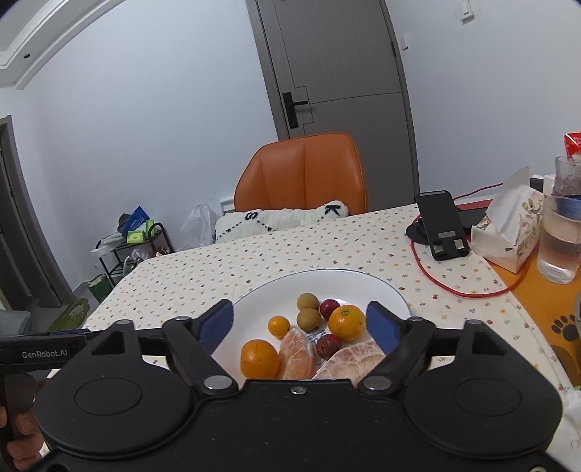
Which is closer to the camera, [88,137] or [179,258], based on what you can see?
[179,258]

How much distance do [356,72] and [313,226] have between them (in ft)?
4.58

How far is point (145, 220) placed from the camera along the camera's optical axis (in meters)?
1.84

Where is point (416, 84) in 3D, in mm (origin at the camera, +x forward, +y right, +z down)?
(1324, 707, -930)

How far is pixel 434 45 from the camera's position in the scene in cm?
94.6

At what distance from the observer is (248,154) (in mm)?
1705

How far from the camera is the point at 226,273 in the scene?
469 mm

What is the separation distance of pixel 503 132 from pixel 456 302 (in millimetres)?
868

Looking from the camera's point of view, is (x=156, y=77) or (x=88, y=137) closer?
(x=156, y=77)

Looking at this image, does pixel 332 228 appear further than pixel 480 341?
Yes

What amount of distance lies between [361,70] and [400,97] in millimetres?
306

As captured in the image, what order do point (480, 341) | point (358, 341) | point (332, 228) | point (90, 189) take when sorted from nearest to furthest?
point (480, 341)
point (358, 341)
point (332, 228)
point (90, 189)

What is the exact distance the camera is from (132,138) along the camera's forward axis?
63.48 inches

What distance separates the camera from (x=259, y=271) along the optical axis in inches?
17.74

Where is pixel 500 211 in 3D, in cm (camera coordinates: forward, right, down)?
(28.6, 26.8, -3.7)

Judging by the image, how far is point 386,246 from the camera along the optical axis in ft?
1.41

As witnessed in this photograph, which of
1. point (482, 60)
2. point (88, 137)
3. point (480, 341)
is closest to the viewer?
point (480, 341)

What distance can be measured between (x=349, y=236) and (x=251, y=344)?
0.30 metres

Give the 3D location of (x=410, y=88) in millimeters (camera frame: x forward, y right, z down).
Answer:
(1420, 708, -955)

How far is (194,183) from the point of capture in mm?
1781

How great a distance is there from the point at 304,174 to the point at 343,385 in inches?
34.01

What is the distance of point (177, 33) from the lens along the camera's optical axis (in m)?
1.30

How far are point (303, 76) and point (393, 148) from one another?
2.480ft
